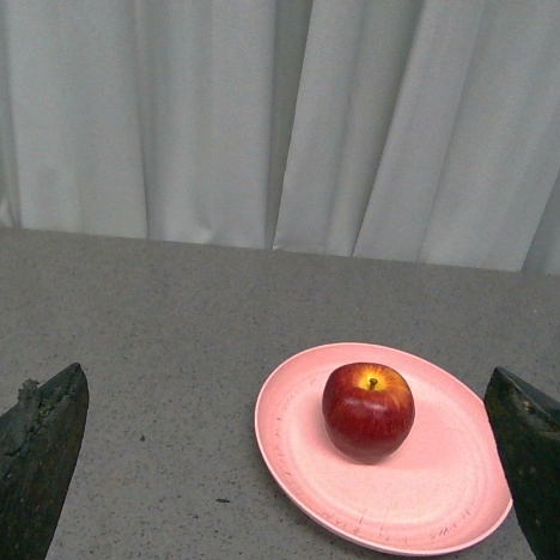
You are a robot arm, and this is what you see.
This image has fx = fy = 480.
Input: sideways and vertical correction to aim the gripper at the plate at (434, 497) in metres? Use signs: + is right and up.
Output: +0.153, -0.277
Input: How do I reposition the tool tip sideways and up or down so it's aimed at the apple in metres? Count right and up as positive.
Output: +0.095, -0.203
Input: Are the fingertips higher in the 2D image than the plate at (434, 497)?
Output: yes
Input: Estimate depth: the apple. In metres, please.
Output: 0.386
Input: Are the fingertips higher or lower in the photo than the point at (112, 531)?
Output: higher
